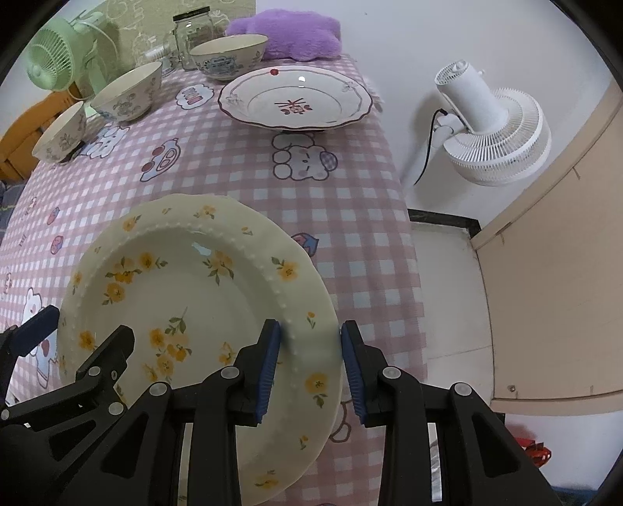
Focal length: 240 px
| true distance the point at 249,163 to the point at 148,204 | 108 mm |
| the point at 321,324 to the point at 302,366 straight line | 23 mm |
| the point at 301,216/the point at 302,366 closer to camera | the point at 302,366 |
| which farther the point at 249,163 or the point at 148,204 | the point at 249,163 |
| lens-to-point at 321,324 distance | 113 mm |
| sensor-to-point at 342,289 distance | 172 mm |
| the point at 342,289 to the point at 328,462 dist | 128 mm |
